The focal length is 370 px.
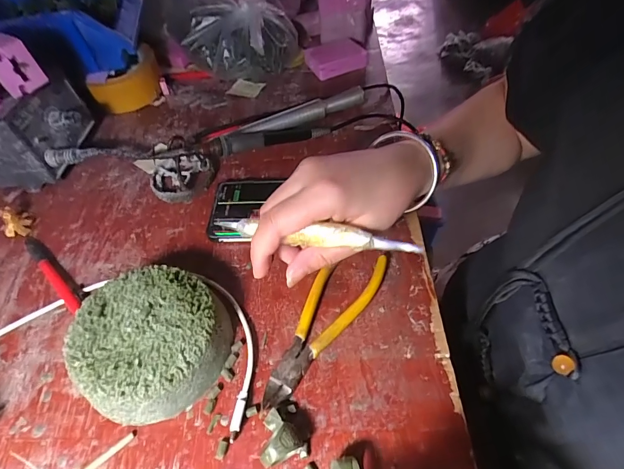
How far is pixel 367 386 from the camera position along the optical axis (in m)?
0.269

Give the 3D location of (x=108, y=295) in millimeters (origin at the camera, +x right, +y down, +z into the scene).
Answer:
(-152, 46, 276)

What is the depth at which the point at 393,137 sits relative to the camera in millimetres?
314

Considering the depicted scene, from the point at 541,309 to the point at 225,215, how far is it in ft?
0.897

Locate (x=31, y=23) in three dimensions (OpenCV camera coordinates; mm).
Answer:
(-311, -234, 409)

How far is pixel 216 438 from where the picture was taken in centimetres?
25.0

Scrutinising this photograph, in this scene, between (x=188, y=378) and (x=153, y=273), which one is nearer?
(x=188, y=378)

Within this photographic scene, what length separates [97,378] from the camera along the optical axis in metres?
0.238

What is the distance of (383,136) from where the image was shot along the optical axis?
1.033 feet

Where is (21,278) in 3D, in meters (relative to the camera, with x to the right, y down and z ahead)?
(-0.269, 0.041, 0.342)

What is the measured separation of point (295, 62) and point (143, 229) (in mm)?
372

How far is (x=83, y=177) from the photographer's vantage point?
438mm

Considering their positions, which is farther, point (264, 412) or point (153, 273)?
point (153, 273)

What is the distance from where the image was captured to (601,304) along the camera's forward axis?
0.193 meters

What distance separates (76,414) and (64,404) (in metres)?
0.014

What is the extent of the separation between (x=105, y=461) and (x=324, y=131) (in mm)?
382

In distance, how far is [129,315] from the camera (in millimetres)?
261

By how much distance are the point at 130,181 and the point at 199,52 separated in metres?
0.230

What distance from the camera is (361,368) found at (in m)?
0.276

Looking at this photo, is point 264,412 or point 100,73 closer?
point 264,412

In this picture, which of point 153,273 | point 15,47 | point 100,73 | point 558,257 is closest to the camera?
point 558,257

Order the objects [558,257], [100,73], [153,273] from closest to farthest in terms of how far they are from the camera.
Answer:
1. [558,257]
2. [153,273]
3. [100,73]

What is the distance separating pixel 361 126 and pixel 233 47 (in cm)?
20.4
